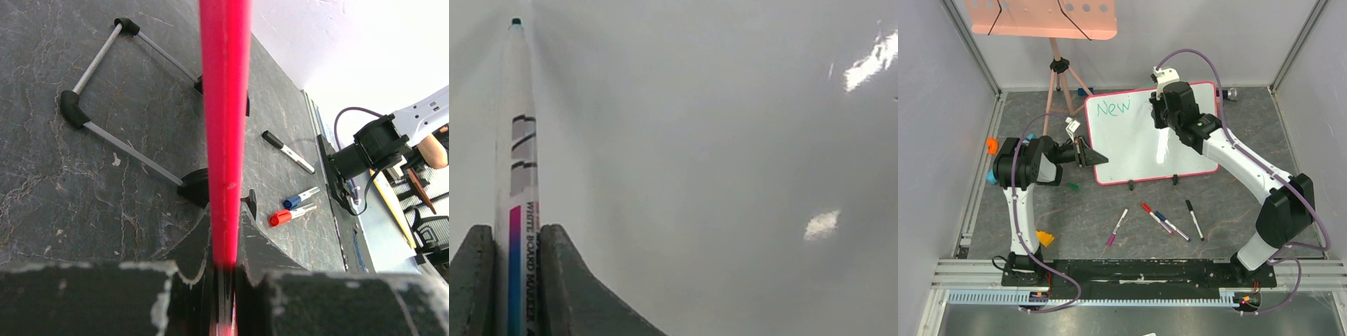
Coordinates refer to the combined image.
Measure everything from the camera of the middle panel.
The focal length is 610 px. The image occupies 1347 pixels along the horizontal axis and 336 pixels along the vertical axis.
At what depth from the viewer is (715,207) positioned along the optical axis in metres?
0.220

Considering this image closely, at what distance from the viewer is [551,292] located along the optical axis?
101mm

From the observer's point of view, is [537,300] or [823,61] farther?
[823,61]

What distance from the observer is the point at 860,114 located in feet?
0.665

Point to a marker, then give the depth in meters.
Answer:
(517, 131), 0.142 meters

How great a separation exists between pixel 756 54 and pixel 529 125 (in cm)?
8.1

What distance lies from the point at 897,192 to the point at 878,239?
18mm

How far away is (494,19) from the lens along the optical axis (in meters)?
0.190

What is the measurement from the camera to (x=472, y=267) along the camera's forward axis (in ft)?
0.350

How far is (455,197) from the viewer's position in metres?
0.223

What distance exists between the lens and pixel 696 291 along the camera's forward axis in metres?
0.238

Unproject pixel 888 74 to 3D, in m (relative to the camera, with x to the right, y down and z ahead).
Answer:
(0.061, -0.027, 0.197)

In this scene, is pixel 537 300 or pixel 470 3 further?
pixel 470 3

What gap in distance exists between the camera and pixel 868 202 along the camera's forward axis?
0.217 metres

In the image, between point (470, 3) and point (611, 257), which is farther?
point (611, 257)

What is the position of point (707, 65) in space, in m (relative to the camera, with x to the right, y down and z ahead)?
(0.009, -0.032, 0.196)

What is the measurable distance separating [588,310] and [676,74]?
117mm

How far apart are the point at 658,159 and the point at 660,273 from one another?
0.048 meters
